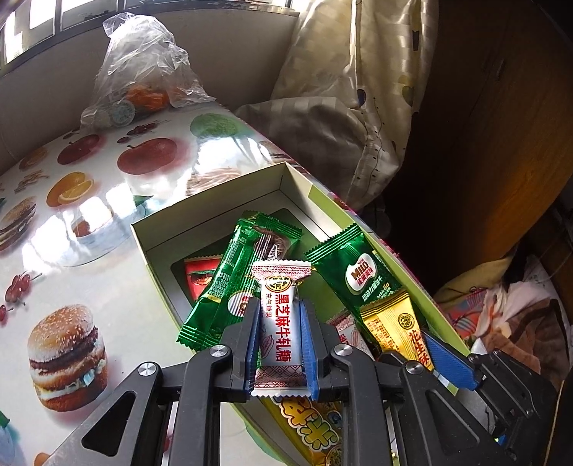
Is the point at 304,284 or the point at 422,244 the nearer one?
the point at 304,284

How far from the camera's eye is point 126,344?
12.1cm

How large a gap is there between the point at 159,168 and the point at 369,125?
445 mm

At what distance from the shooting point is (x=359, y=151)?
519mm

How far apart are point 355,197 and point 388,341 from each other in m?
0.432

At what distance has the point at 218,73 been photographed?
453 millimetres

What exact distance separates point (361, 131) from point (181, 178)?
17.19 inches

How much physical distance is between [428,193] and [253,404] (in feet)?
2.801

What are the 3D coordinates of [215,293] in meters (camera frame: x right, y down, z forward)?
(-0.040, 0.033, 0.123)

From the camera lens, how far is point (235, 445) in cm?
9.8

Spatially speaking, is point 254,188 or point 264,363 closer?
point 264,363

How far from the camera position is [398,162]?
1.655ft

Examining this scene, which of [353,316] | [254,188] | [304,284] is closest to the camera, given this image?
[353,316]

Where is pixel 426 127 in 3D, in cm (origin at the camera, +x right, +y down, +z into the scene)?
(41.6, -31.7, 55.8)

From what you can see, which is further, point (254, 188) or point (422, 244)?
point (422, 244)

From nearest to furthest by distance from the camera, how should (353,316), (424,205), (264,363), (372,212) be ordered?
(264,363) < (353,316) < (372,212) < (424,205)

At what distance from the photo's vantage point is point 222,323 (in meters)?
0.114

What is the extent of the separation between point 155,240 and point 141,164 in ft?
0.442

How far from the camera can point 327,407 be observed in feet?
0.336

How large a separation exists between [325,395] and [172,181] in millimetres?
235

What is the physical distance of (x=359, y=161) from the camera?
0.515 metres

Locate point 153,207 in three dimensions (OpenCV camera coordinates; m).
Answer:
(-0.127, -0.026, 0.199)

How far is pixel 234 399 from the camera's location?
0.062 meters
